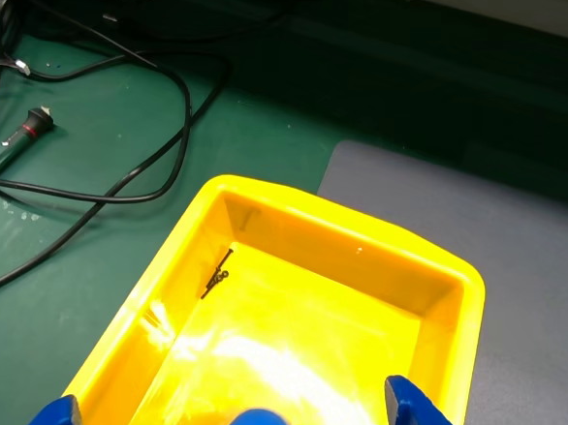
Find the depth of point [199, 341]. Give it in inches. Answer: About 7.0 inches
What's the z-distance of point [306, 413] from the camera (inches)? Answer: About 6.3 inches
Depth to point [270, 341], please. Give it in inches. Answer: About 7.0 inches
